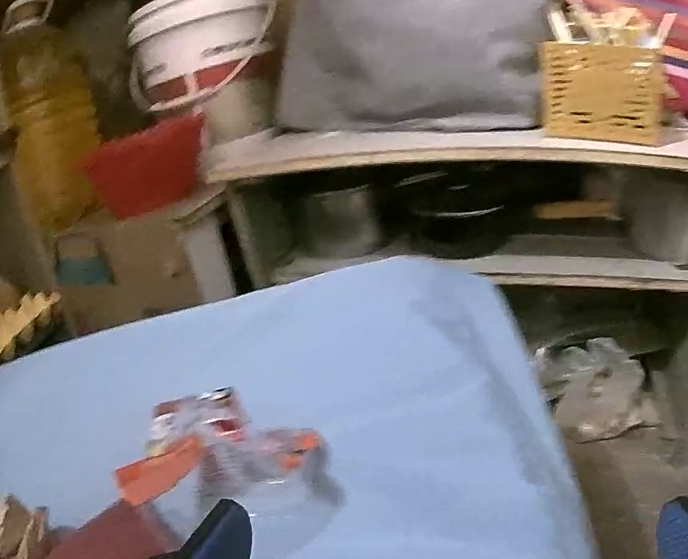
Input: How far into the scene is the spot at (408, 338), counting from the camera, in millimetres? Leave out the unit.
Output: 341
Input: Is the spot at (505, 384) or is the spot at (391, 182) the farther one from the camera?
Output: spot at (391, 182)
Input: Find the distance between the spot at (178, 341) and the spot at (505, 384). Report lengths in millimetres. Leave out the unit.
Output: 267
